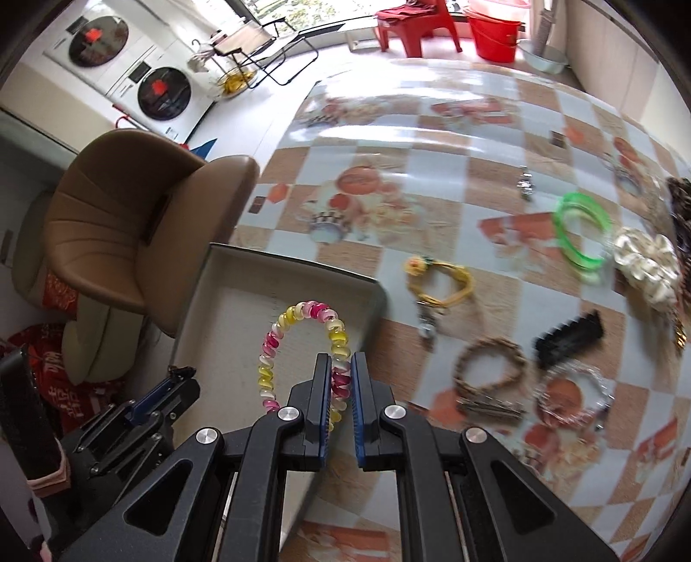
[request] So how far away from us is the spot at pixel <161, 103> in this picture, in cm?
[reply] 135.4 centimeters, roughly.
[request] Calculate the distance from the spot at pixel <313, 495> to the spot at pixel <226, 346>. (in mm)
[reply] 188 millimeters or so.
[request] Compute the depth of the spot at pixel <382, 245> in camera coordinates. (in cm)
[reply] 25.0 centimeters.
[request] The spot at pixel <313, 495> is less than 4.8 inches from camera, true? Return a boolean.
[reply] False
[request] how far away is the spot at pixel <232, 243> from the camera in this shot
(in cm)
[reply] I'd say 32.4 centimeters.
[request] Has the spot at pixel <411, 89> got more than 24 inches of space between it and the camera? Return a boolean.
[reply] False
